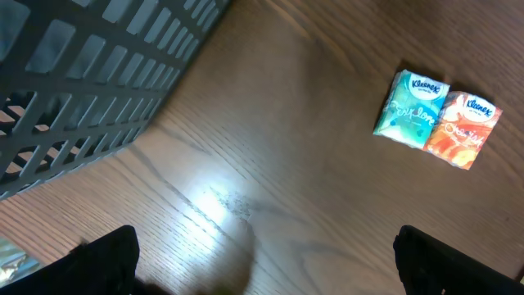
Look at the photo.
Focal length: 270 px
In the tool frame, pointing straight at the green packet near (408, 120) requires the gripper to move down.
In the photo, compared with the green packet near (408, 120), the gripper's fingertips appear lower.
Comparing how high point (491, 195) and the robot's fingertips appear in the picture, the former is higher.
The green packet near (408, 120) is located 0.252 m from the end effector's fingertips.
